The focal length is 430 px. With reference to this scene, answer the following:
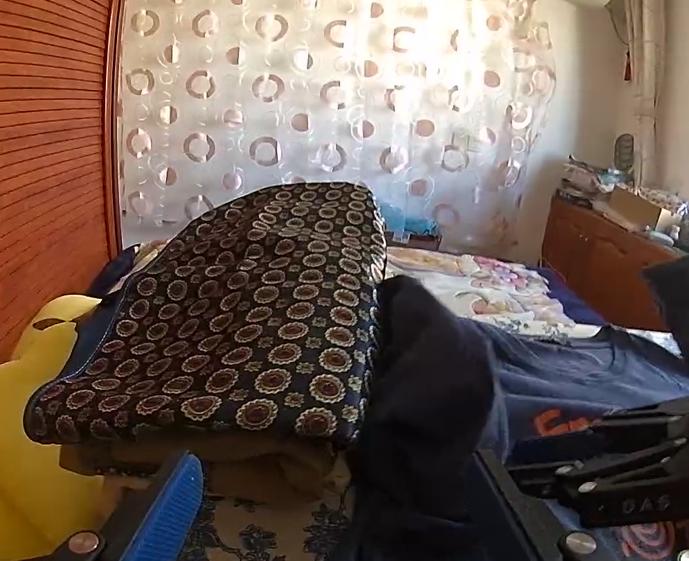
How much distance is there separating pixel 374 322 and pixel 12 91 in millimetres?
774

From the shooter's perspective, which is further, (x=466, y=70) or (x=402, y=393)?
(x=466, y=70)

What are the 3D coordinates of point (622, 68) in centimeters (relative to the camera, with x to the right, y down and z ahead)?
(158.2, -129.5, 186.5)

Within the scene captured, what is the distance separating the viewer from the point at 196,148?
73.94 inches

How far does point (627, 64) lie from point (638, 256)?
1.21m

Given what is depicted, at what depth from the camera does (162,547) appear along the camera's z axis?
73mm

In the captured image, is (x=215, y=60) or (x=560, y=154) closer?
(x=215, y=60)

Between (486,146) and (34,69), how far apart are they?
75.56 inches

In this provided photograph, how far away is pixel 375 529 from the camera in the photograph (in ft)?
0.55

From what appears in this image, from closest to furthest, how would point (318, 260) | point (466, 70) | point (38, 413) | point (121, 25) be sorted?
point (38, 413) → point (318, 260) → point (121, 25) → point (466, 70)

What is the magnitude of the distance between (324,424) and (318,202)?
0.25m

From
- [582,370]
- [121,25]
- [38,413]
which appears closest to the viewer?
[38,413]

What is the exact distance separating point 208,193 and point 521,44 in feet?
5.71

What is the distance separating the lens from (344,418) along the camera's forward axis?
162mm

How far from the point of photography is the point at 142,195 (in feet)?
6.30

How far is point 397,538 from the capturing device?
0.16 metres

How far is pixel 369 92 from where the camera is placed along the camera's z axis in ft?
6.16

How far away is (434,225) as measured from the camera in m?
2.06

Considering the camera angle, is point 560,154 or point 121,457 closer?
point 121,457

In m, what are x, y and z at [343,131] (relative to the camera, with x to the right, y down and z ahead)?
(-0.003, -0.706, 1.939)

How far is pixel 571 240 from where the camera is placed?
6.525 ft

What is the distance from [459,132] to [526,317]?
3.969ft

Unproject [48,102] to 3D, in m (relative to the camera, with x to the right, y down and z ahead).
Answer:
(-0.595, -0.397, 0.672)
